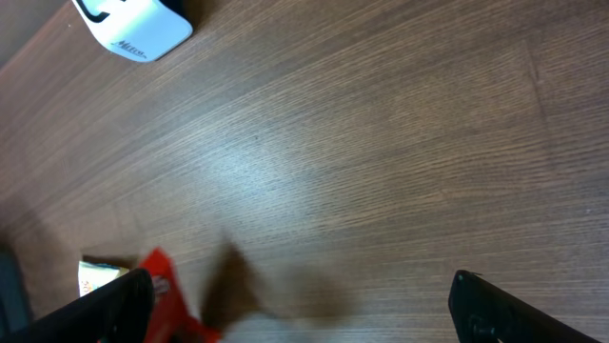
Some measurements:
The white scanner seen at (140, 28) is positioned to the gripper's left.
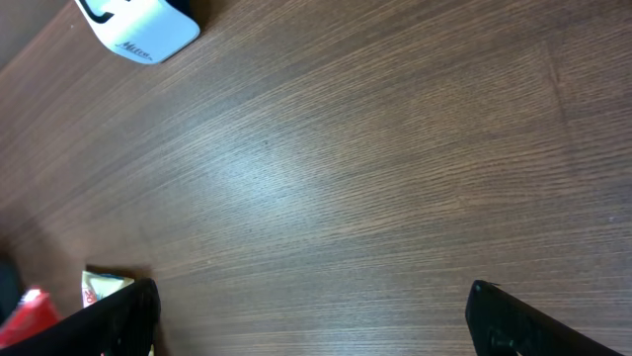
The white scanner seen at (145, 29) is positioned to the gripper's left.
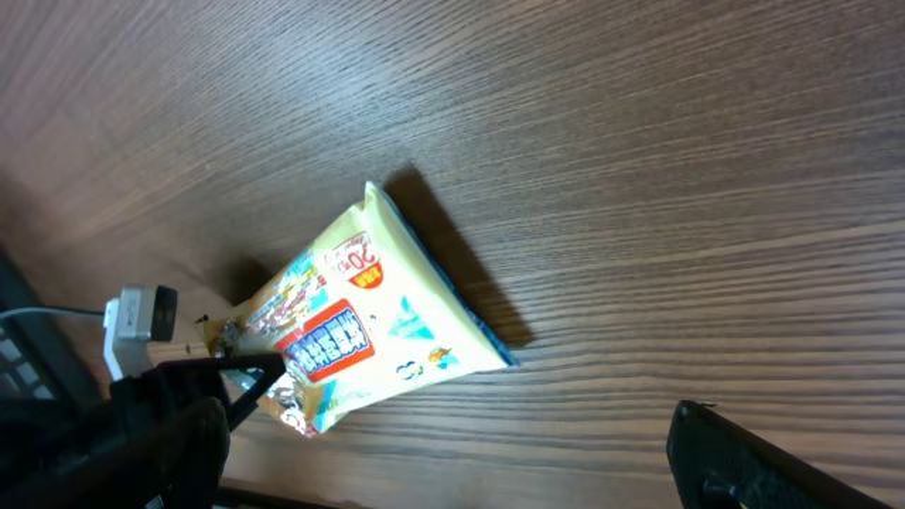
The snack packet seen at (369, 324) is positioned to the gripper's left.
